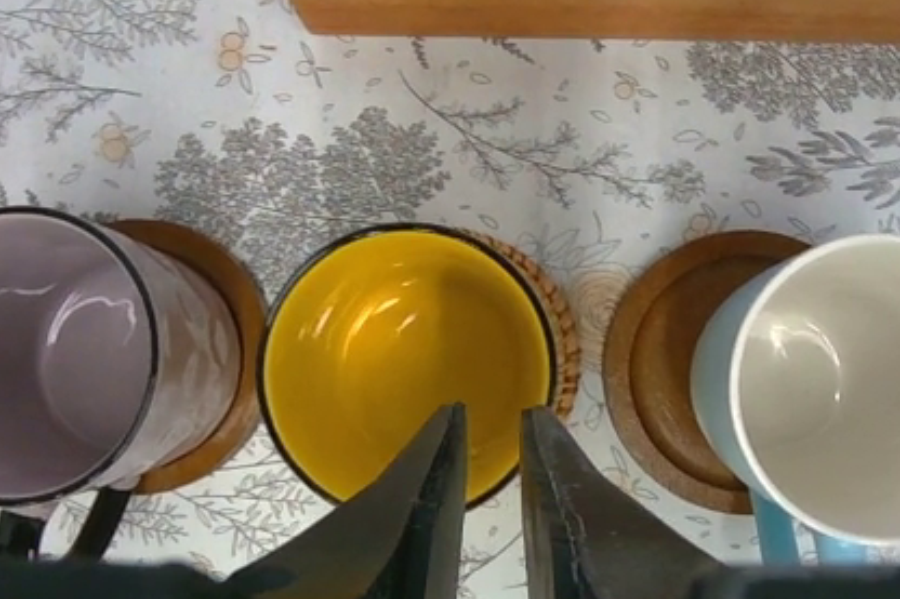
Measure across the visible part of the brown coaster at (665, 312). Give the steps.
Physical size ≈ 10.0 cm
Opposite edges: (664, 485), (720, 234)
Size in pixels = √((720 − 664)² + (485 − 234)²) = 257 px
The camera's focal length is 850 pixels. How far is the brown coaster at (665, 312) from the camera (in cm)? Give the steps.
Depth = focal length × physical size ÷ size in pixels = 850 × 10.0 ÷ 257 = 33.1 cm
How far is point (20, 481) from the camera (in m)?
0.259
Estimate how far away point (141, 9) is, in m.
0.353
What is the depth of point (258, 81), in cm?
35.0
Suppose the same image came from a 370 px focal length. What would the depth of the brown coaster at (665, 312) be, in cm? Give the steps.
Depth = focal length × physical size ÷ size in pixels = 370 × 10.0 ÷ 257 = 14.4 cm
